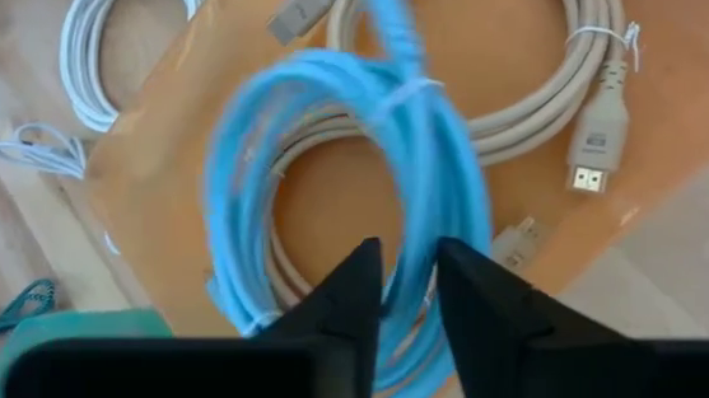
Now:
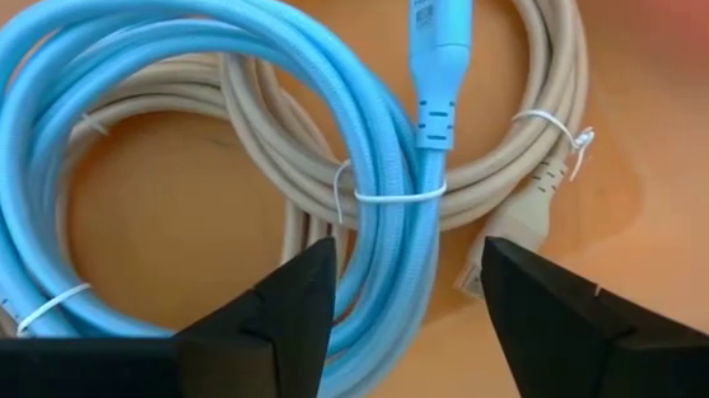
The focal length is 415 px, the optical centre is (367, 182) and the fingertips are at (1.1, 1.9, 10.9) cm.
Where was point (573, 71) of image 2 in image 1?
out of view
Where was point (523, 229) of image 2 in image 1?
[607, 123]
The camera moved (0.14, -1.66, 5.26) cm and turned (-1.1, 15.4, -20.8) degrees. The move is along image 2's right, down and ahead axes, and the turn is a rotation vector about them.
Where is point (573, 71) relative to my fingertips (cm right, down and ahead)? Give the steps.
Same point in image 1: out of view, so can't triangulate
Depth by eye ≈ 14.5 cm
Right of the camera = (x − centre x) × depth ÷ focal length = (573 − 367) × 14.5 ÷ 415 = 7.2 cm
Down from the camera = (y − centre y) × depth ÷ focal length = (71 − 182) × 14.5 ÷ 415 = -3.9 cm
From the fingertips = (right, down, depth) − fingertips = (7.2, -3.9, 14.5) − (1.1, 1.9, 10.9) = (6.1, -5.8, 3.6) cm
Would closing now pinch that exact spot? no
